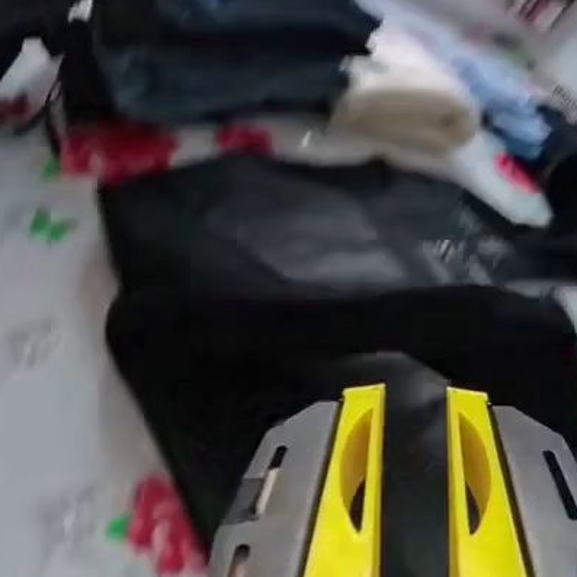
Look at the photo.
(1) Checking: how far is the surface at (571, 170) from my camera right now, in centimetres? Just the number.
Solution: 76.6
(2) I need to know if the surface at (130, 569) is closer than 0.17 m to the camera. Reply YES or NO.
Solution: NO
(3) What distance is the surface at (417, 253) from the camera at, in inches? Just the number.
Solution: 19.4
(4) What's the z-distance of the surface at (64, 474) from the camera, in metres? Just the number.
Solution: 0.264
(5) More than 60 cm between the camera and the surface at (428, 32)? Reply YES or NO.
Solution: YES
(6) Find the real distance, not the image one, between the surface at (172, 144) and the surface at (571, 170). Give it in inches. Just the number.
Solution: 31.7
